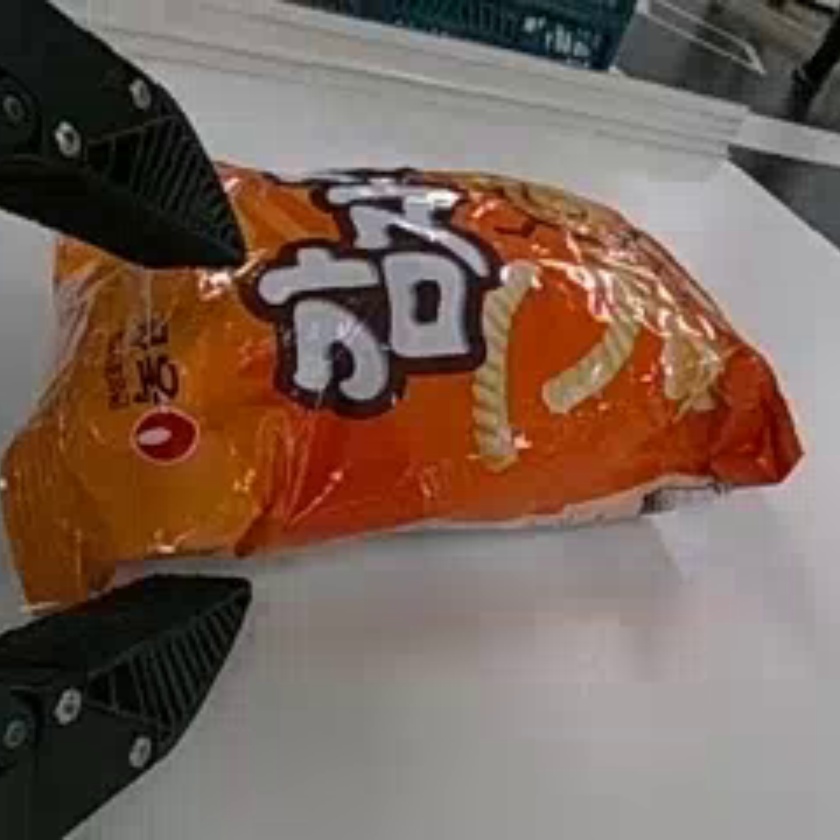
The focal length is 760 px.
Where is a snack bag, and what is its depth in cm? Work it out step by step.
Pixel: (460, 362)
Edges: (44, 402), (704, 297)
Apparent size = sqrt((704 - 44)^2 + (402 - 297)^2) = 668 px
True size: about 19.4 cm
Distance from the camera = focal length * true size / apparent size = 760 * 19.4 / 668 = 22.1 cm
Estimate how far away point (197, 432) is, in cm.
17.3
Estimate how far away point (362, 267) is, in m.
0.202
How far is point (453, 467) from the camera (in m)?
0.200
